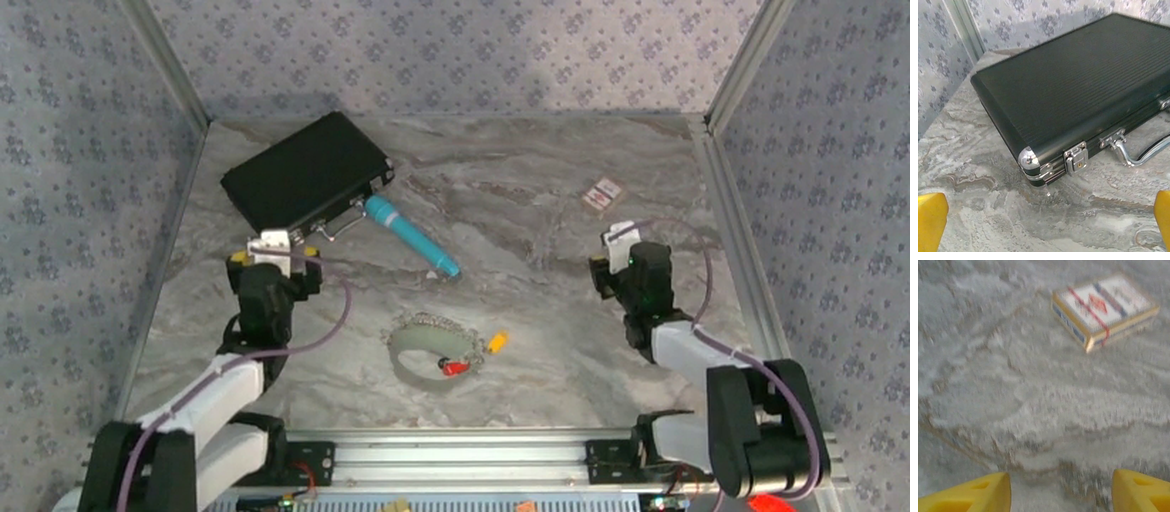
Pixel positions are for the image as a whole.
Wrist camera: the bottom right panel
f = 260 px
I need to line up with the little card box at (1104, 308). How far sideways?
=> right 0.040 m
How far does the hand have to reach forward to get level with the little card box at (1104, 308)?
=> 0.165 m
